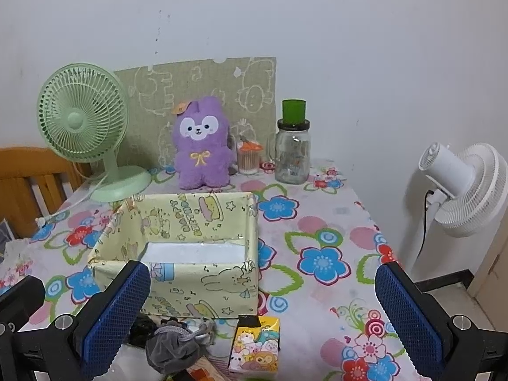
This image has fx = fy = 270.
the pale yellow fabric box at <211, 291> is the destination; in depth from the camera, the green fan goes closer
the depth move for the pale yellow fabric box at <211, 291> to reach the purple plush rabbit, relative to the camera, is farther
Horizontal move in the image needed to bring the green fan to the green lid: right.
For the purple plush rabbit to get to the green fan, it must be dragged across the image to the left.
To reach the pale yellow fabric box at <211, 291>, the green lid would have to move horizontally in the image, toward the left.
In terms of distance from the viewer, the pale yellow fabric box at <211, 291> is, compared with the green lid, closer.
Looking at the image, the green fan is positioned relative to the pale yellow fabric box at <211, 291> in this vertical direction: up.
